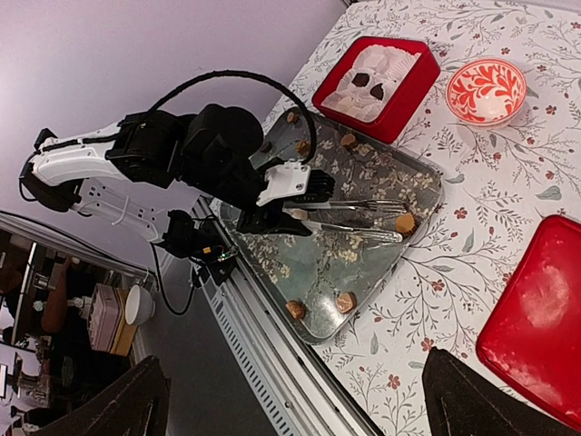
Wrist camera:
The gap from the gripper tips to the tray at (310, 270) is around 39 centimetres.
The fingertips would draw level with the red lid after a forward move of 10 centimetres.
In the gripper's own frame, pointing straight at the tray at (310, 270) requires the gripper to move down.
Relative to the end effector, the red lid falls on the right.
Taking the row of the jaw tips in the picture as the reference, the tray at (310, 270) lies above it.
